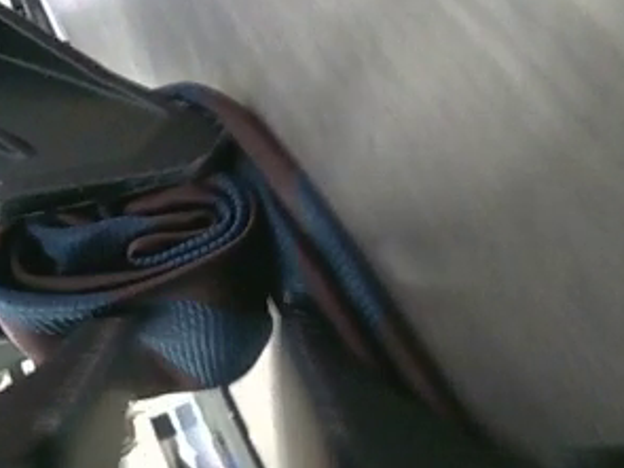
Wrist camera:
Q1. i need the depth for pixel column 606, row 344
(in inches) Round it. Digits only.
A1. 3

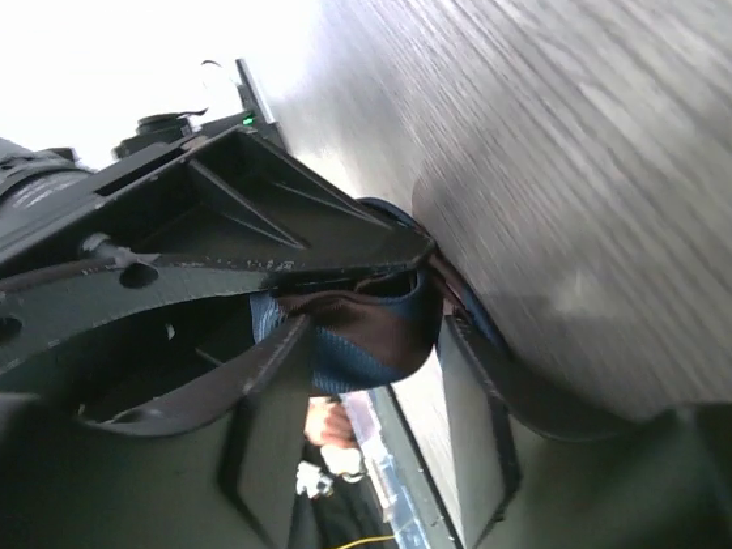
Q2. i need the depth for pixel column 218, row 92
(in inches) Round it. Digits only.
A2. 23

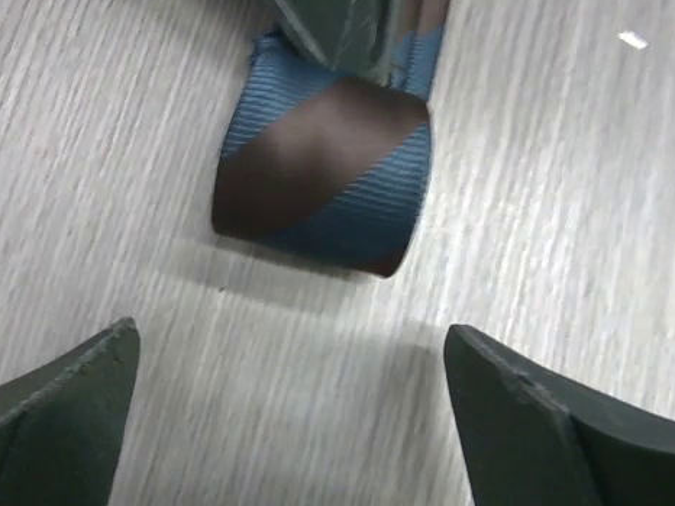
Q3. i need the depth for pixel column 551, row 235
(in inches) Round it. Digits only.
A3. 7

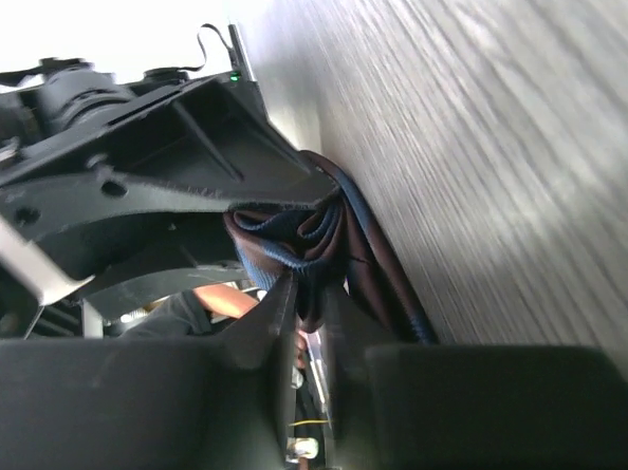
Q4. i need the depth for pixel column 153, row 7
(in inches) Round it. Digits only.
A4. 29

